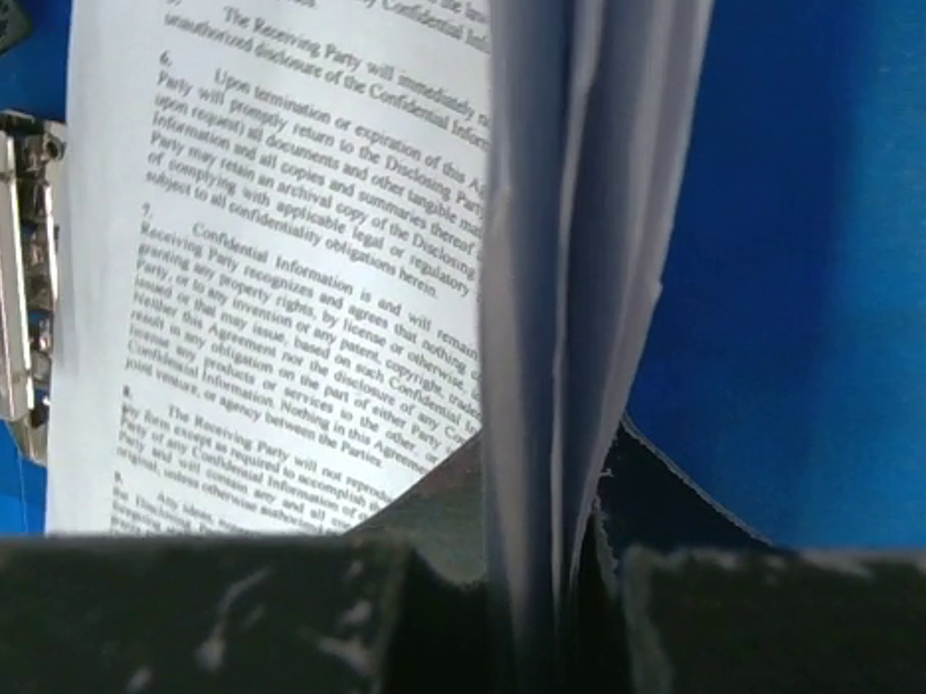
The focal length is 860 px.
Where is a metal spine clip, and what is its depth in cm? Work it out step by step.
Position in the image: (10, 147)
Opposite edges: (5, 113), (45, 458)
Span in pixels = sqrt((45 - 5)**2 + (458 - 113)**2) = 347 px
Physical span ~ 8.3 cm
Distance = focal length * physical span / span in pixels = 860 * 8.3 / 347 = 20.6 cm
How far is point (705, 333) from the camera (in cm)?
16.6
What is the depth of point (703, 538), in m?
0.076
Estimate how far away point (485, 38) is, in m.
0.157
